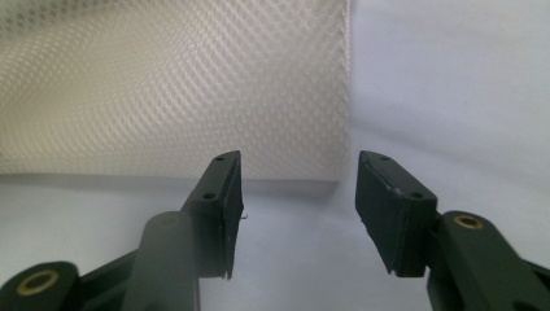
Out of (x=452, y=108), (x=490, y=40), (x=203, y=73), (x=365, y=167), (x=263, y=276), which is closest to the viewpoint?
(x=365, y=167)

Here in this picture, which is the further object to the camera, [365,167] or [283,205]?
[283,205]

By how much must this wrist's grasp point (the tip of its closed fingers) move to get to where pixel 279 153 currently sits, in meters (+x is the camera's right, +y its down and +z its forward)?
(-0.006, -0.007, 0.029)

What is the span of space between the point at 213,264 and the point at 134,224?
91 mm

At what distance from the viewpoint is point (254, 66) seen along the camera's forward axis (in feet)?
0.469

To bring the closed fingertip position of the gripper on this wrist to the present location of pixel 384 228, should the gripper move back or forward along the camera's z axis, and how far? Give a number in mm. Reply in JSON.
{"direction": "back", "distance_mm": 33}

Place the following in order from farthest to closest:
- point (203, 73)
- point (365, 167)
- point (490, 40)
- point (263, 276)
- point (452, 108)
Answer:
point (490, 40) → point (452, 108) → point (203, 73) → point (263, 276) → point (365, 167)

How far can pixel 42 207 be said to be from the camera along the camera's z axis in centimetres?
15.4

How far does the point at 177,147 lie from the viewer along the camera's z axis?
146 millimetres

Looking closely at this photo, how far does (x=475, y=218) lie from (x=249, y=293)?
96 millimetres

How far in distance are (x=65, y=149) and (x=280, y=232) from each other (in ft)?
0.428

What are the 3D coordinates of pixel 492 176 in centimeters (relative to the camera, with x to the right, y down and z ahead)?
(11.5, 1.1, 14.8)

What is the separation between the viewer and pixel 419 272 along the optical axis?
7.4 cm

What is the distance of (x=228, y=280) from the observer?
0.422ft

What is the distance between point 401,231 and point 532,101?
0.171 meters

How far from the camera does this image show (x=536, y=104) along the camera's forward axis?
17.1cm

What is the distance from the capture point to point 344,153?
0.144 metres

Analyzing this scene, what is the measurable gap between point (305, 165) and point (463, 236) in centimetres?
9.1

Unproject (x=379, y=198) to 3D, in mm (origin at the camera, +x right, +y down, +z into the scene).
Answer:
(31, 13, 82)

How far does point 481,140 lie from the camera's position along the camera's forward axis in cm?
16.0

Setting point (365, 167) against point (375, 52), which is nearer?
point (365, 167)

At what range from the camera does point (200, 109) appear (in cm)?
14.3

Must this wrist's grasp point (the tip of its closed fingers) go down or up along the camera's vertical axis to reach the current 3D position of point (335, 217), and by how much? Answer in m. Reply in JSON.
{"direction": "down", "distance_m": 0.025}

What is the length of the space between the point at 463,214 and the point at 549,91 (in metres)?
0.175

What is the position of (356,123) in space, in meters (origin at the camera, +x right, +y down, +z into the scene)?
(0.050, -0.019, 0.172)

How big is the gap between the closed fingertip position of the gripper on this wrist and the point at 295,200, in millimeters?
39

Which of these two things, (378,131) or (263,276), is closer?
(263,276)
